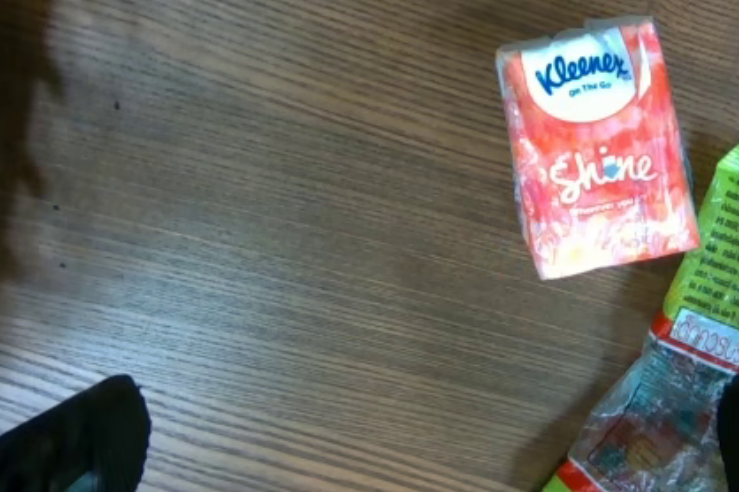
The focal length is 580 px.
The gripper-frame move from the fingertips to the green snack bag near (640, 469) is 77 mm to the right, 111 mm down and 78 mm forward.
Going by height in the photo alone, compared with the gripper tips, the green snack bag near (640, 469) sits lower.
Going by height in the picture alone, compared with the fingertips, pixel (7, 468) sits lower.
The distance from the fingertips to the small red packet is 105 mm.
